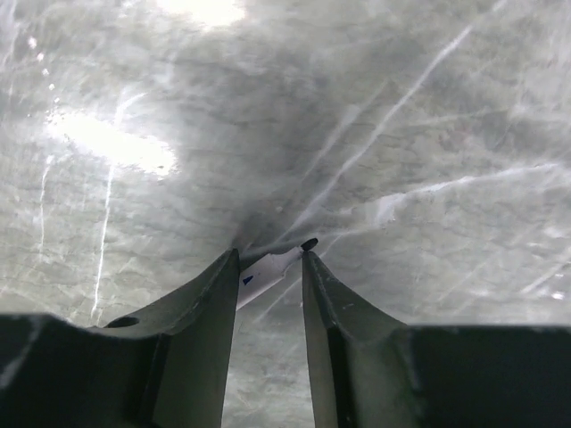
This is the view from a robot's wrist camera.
Input: Which is the more distant of the point at <289, 410> and the point at <339, 235>?
Output: The point at <289, 410>.
Input: Find out if the point at <551, 324> is farther than 9 centimetres from the camera
Output: Yes.
Input: How far into the scene is the point at <153, 31>, counting from the camera (cm)?
Output: Roughly 11.5 centimetres.
Input: Quick check: how far is the point at <551, 324> from the point at <339, 235> (cm)?
Output: Roughly 14.6 centimetres.
